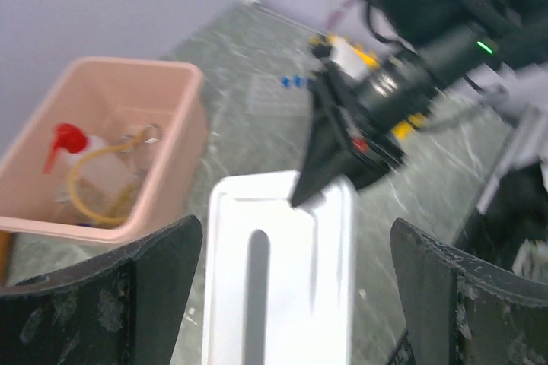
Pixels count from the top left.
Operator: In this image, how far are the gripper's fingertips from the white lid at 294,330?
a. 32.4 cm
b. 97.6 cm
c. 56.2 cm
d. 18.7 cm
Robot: d
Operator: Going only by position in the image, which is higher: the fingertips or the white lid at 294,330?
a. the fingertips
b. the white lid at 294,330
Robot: a
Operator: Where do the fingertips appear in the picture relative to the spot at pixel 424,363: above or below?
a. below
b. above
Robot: b
